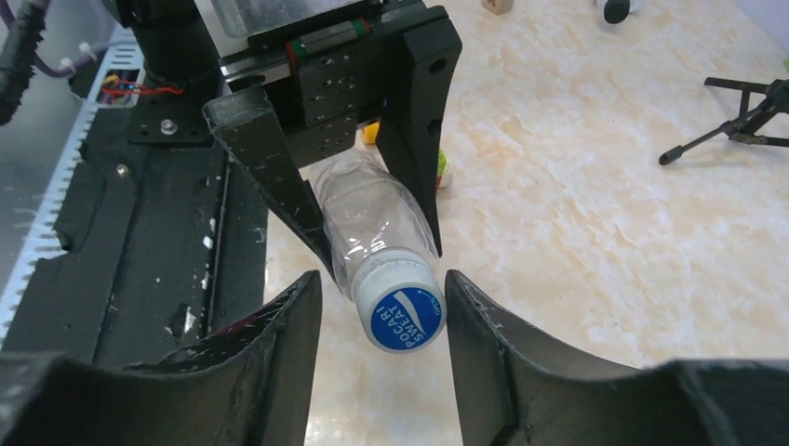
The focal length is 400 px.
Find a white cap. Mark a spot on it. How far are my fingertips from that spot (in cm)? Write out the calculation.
Where the fingertips would meet: pixel (384, 281), depth ≈ 14.9 cm
White cap: pixel (395, 292), depth ≈ 13.0 cm
Ahead = object depth - fingertip depth = 13.0 - 14.9 = -1.9 cm
Right of the fingertips ≈ 0.4 cm
Down from the fingertips ≈ 0.1 cm
Total distance = sqrt(ahead^2 + right^2 + down^2) = sqrt((-1.9)^2 + 0.4^2 + 0.1^2) = 1.9 cm
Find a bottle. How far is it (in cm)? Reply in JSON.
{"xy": [379, 234], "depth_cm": 16.5}
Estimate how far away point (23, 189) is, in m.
0.308
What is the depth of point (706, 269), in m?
0.347
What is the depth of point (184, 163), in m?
0.344
